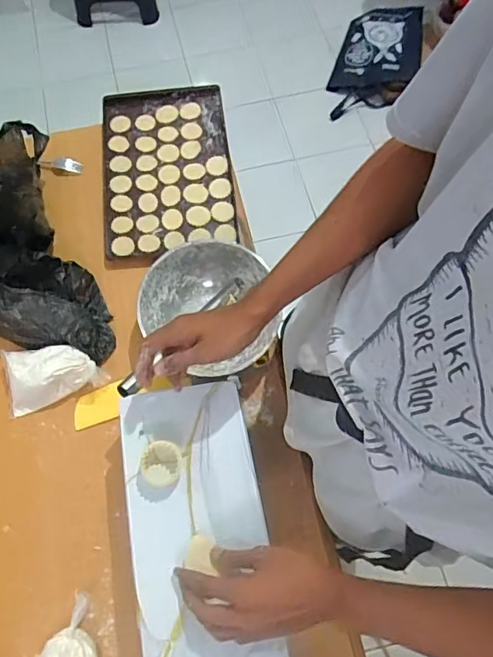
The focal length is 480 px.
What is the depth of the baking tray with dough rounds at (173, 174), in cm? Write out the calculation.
Edge pixels: (152, 91), (152, 261)
Physical size ≈ 32.4 cm
Size in the image = 261 − 91 = 170 px
Distance = focal length × physical size / size in the image = 480 × 32.4 / 170 = 91.5 cm
